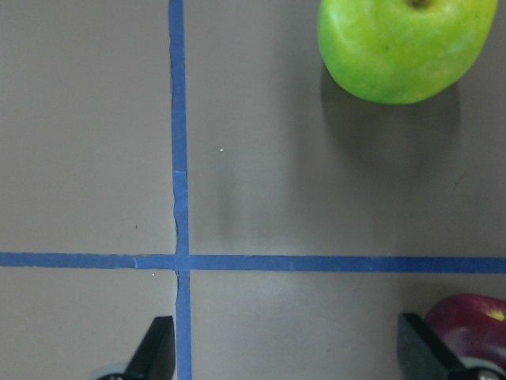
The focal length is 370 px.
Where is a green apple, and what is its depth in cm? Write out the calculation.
Position in the image: (403, 47)
Edges: (320, 52), (480, 52)
Span in pixels = 480 − 320 = 160 px
Physical span ≈ 7.1 cm
Depth = focal length × physical span ÷ span in pixels = 370 × 7.1 ÷ 160 = 16.4 cm
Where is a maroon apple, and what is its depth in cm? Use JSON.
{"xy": [474, 324], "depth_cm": 17.6}
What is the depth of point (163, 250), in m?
0.242
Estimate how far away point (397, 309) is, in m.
0.228
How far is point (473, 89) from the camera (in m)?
0.215
